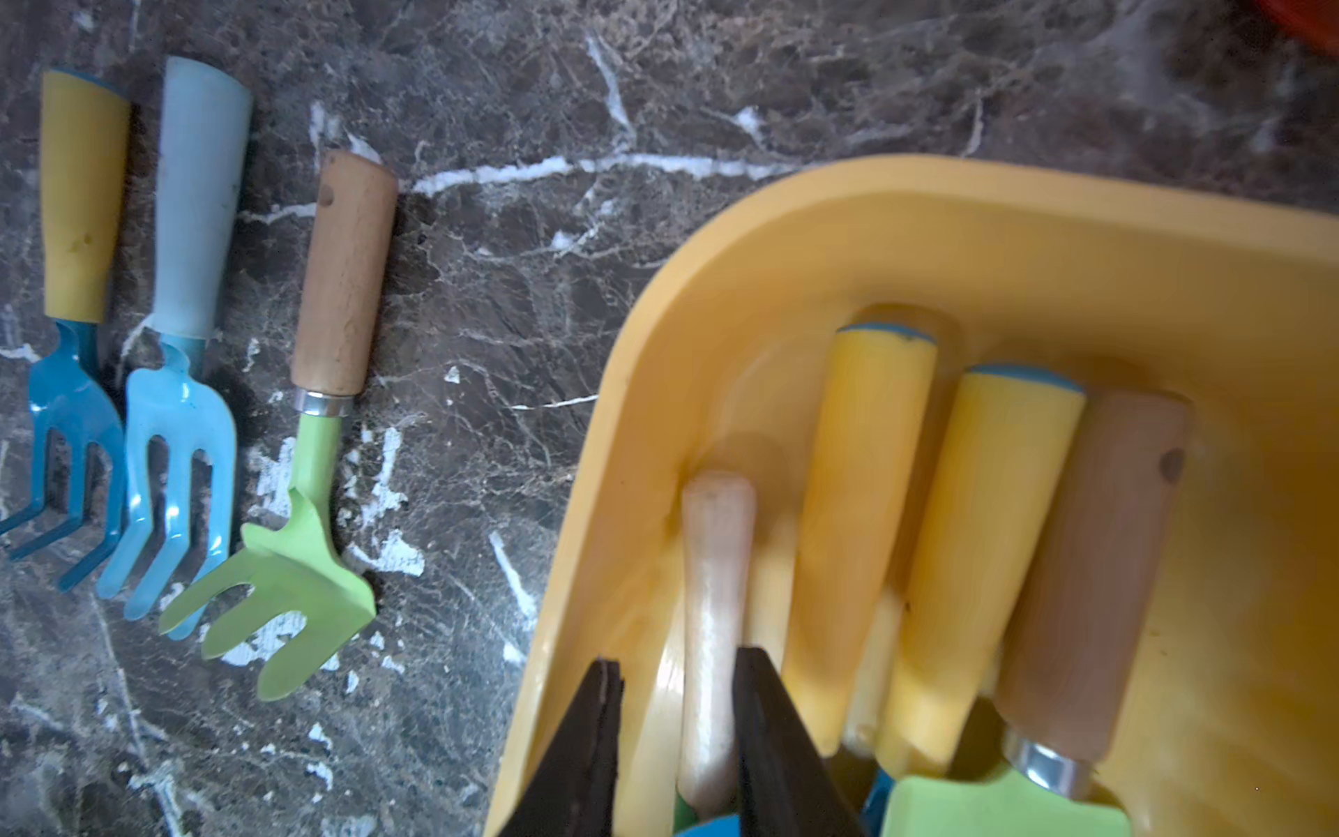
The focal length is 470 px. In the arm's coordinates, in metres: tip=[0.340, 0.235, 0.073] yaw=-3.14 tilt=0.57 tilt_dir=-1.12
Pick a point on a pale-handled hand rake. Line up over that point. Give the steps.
Pale-handled hand rake: at (716, 566)
Spot straight below the gripper: (720, 618)
Error right in the picture ≈ -0.001 m
Error up in the picture ≈ 0.014 m
Picture right, in the arm's axes = (cos(yaw), sin(yaw)) = (cos(-3.14), sin(-3.14)) = (-1.000, -0.002)
Picture up, in the arm's axes = (-sin(yaw), cos(yaw)) = (0.002, -1.000)
Move = error right * picture right + error up * picture up = -0.001 * (-1.000, -0.002) + 0.014 * (0.002, -1.000) = (0.001, -0.014) m
Goal = tip + move = (0.340, 0.235) + (0.001, -0.014) = (0.341, 0.221) m
Length of the move = sqrt(0.001^2 + (-0.014)^2) = 0.014 m
Lined up before the move (within 0.02 m)? 0.014 < 0.02, so yes
